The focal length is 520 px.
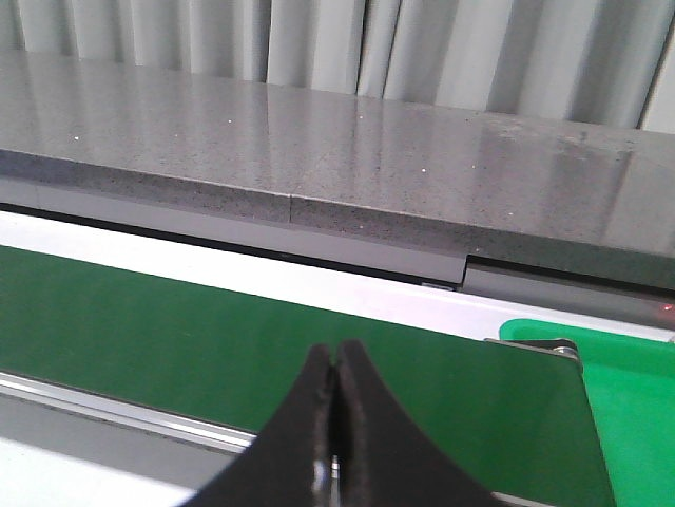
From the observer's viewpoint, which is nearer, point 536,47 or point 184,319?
point 184,319

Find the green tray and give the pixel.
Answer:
[633, 390]

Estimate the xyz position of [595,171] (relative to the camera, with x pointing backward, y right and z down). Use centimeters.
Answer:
(-81.9, 40.9, -10.9)

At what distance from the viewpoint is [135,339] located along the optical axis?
16.15 inches

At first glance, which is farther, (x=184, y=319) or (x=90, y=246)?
(x=90, y=246)

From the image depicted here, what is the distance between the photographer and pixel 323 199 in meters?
0.63

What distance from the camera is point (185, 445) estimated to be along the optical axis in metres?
0.36

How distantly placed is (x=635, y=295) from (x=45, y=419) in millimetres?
609

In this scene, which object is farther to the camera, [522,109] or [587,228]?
[522,109]

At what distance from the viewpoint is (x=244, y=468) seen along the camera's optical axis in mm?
68

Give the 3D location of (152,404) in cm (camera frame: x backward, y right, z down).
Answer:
(-35.4, -12.3, 11.0)

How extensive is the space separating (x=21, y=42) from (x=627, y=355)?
149.0 centimetres

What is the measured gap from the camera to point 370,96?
1.18 meters

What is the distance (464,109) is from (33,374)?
3.260 ft

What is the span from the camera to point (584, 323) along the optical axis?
60.2 centimetres

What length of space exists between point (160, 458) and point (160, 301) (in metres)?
0.13

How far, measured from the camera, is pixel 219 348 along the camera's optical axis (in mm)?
409

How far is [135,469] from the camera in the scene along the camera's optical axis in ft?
1.27
